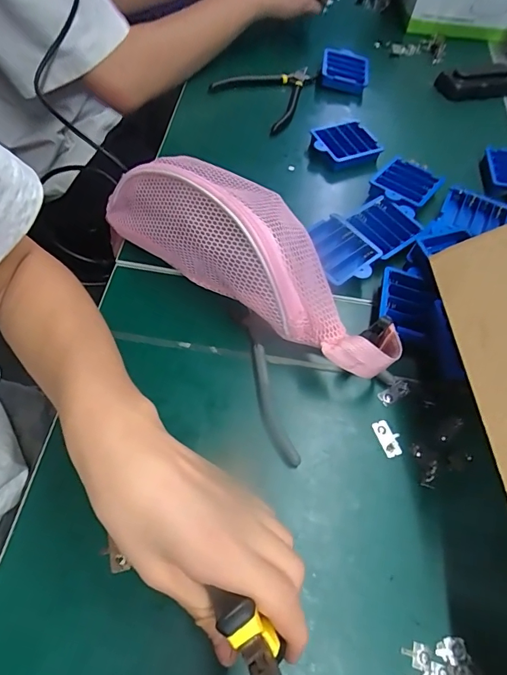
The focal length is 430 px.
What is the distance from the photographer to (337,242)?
1.463 feet

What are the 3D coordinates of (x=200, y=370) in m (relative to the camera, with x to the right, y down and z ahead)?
(-0.046, 0.028, 0.366)

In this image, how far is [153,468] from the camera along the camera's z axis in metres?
0.228

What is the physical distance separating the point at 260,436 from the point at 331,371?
0.293ft

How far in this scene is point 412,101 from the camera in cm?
62.8

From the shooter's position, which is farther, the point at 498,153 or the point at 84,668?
the point at 498,153

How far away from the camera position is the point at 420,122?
24.53 inches

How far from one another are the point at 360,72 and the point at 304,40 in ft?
0.295

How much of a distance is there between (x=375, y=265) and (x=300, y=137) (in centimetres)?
22.0

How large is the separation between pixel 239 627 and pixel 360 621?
124mm

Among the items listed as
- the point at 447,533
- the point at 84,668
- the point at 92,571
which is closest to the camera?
the point at 84,668

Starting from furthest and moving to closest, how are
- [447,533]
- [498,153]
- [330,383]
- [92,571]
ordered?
[498,153] → [330,383] → [447,533] → [92,571]

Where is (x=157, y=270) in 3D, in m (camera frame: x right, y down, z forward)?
(-0.093, -0.064, 0.416)

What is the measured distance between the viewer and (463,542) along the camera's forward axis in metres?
0.314

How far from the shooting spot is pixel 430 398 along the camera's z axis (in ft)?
1.216

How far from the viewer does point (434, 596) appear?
0.297m

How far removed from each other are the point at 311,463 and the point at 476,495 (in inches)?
4.93

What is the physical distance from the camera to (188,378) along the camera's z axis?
36.3 cm

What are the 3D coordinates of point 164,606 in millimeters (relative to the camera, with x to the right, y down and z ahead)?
(-58, 176, 276)

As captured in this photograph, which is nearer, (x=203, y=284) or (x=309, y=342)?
(x=309, y=342)

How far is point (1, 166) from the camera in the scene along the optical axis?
0.266 metres

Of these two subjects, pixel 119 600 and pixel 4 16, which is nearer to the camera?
pixel 119 600

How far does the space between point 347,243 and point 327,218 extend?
0.132 feet
